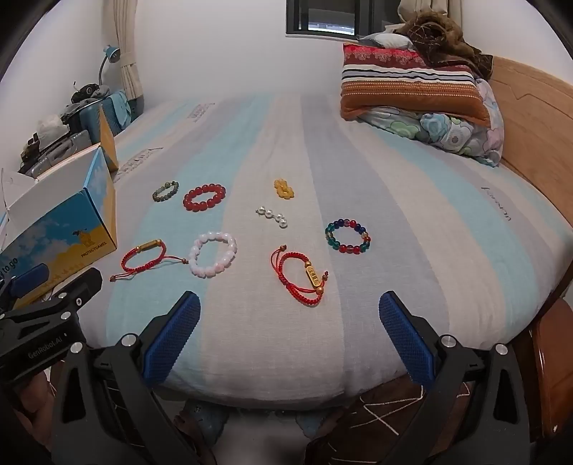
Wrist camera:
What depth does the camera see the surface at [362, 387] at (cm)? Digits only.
17.6
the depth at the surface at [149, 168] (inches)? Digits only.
18.8
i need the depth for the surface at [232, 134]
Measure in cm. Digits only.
66.1
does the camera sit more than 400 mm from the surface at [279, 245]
No.
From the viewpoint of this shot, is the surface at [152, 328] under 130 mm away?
Yes.
